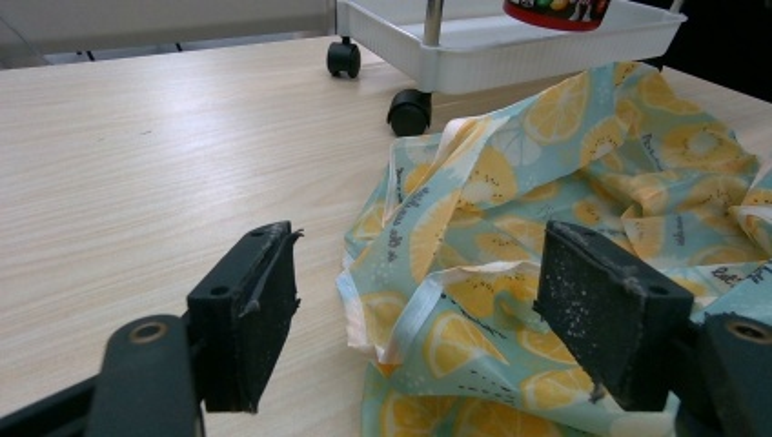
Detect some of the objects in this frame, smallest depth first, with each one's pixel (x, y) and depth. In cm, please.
- lemon print cloth: [437, 284]; 14.7 cm
- white rolling cart: [446, 46]; 43.5 cm

